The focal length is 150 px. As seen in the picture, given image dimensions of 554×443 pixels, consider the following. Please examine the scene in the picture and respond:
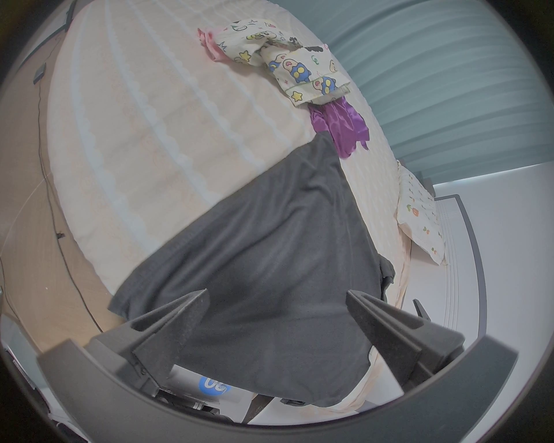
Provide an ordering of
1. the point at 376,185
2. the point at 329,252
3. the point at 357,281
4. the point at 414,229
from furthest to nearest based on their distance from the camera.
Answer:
the point at 414,229 > the point at 376,185 > the point at 357,281 > the point at 329,252

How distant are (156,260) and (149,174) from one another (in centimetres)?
8.6

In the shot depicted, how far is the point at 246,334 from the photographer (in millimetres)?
150

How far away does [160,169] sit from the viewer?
0.412ft

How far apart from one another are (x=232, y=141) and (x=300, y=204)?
0.129m

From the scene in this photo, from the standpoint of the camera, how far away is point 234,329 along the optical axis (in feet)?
0.469

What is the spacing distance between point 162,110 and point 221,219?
0.155 metres

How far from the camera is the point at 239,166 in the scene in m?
0.179

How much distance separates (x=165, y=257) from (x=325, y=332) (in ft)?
0.912

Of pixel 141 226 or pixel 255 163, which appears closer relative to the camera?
pixel 141 226

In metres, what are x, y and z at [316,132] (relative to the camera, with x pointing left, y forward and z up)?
(-0.089, 0.291, 0.193)

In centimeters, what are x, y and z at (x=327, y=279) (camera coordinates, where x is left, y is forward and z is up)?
(-8.8, 24.0, -9.9)

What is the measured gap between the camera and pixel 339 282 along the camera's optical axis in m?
0.262

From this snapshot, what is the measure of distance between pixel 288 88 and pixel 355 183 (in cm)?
27.9

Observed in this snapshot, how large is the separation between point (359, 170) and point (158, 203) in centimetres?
47.2

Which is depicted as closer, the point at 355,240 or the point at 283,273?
the point at 283,273

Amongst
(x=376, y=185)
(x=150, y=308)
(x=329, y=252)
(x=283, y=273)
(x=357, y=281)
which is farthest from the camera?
(x=376, y=185)

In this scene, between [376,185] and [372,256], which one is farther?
[376,185]

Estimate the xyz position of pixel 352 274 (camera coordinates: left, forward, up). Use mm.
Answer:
(-166, 294, -114)

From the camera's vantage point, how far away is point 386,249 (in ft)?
1.510

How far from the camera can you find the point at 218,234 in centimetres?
14.5

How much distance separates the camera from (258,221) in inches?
6.63

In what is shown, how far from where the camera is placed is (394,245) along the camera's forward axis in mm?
537
